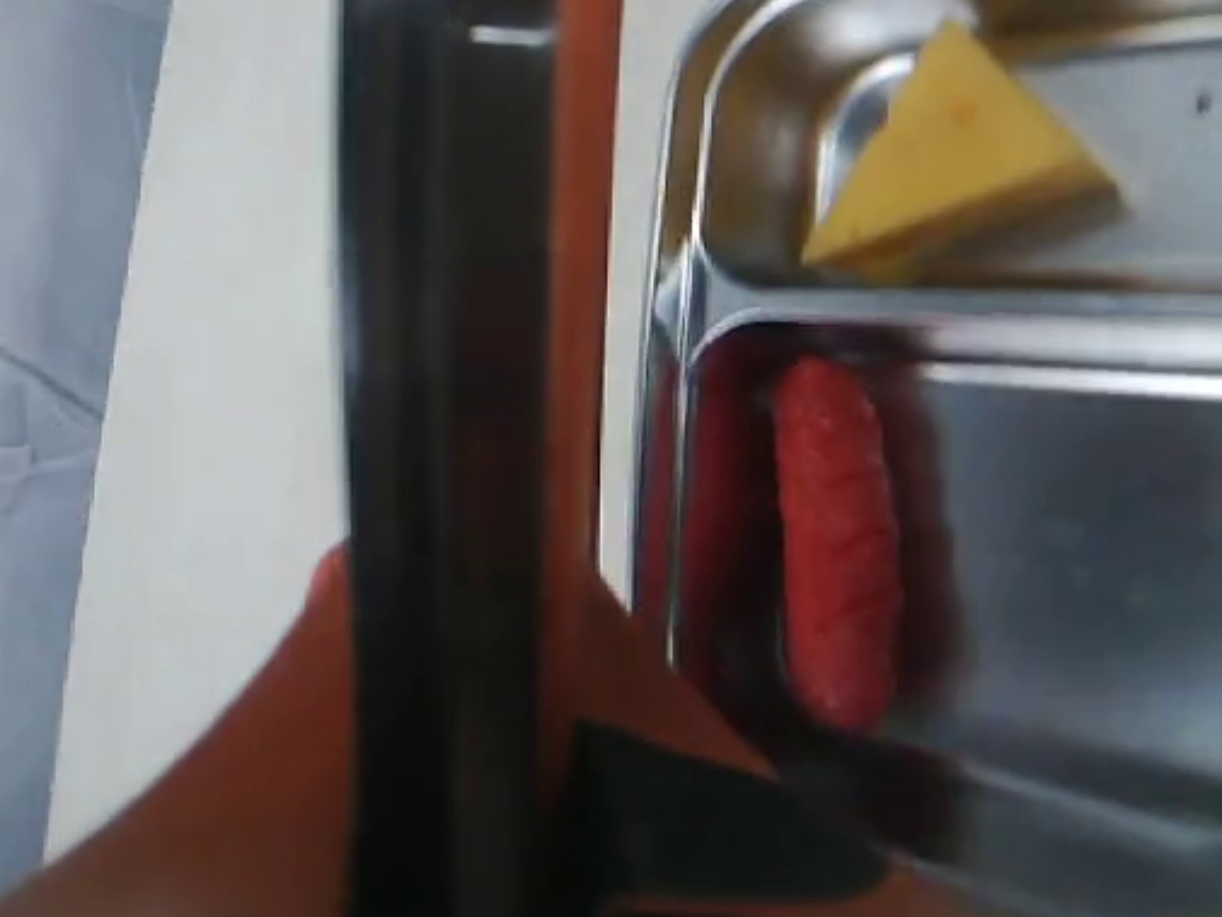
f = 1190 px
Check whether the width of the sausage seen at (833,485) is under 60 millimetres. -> yes
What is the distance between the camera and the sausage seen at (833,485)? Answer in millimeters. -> 303 millimetres
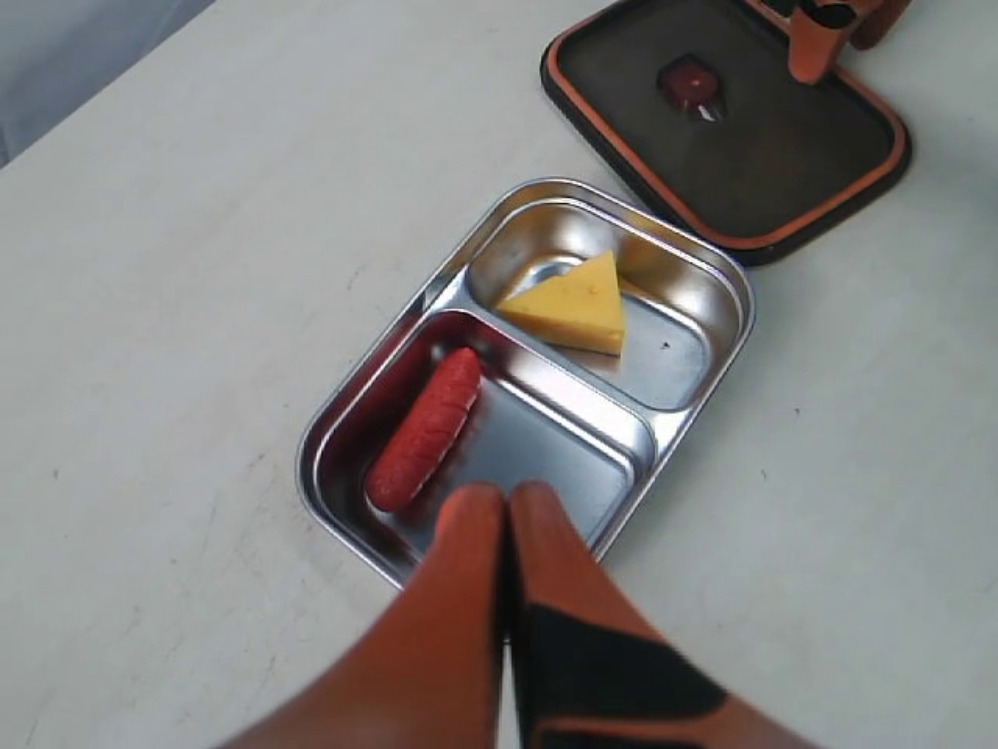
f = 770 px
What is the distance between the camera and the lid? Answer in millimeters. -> 477 millimetres
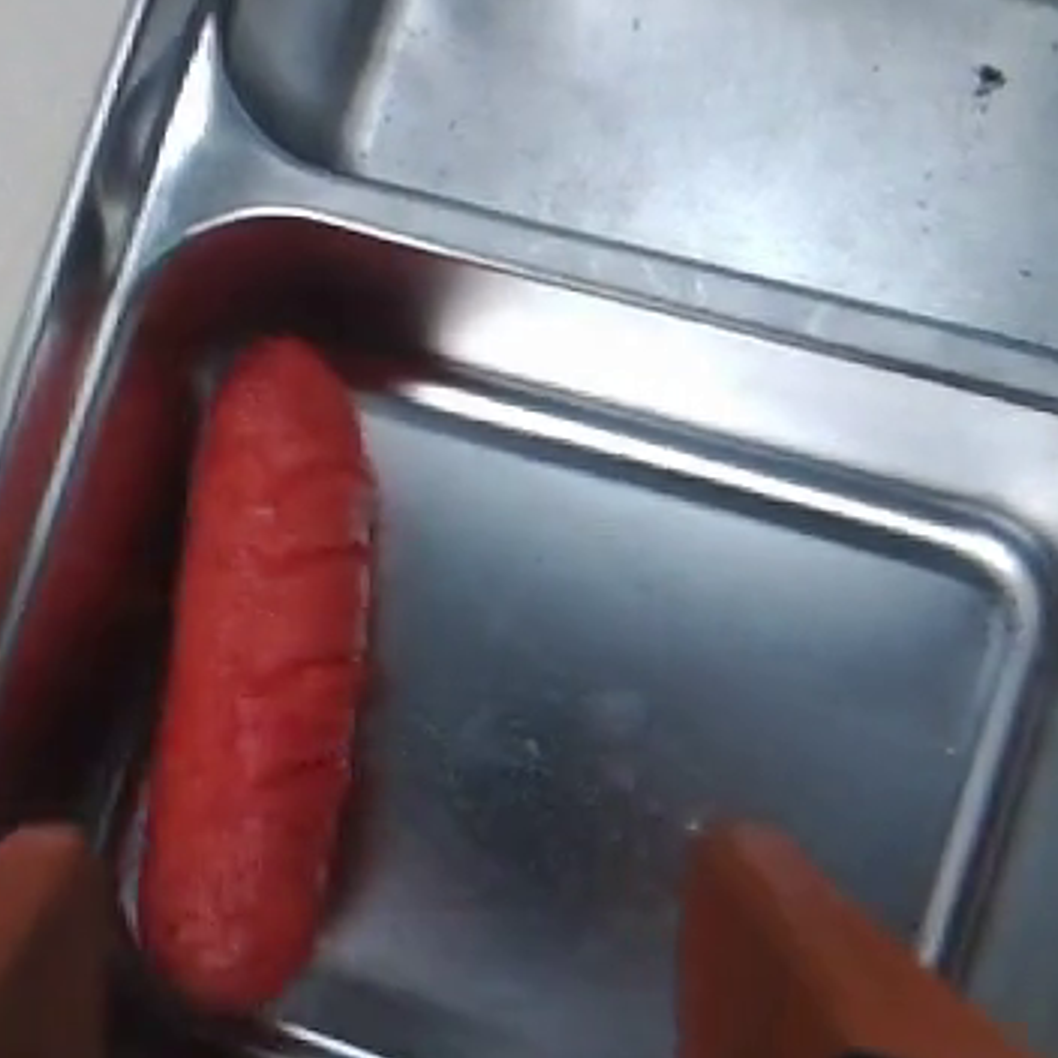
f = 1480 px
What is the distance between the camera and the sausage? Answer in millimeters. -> 205 millimetres
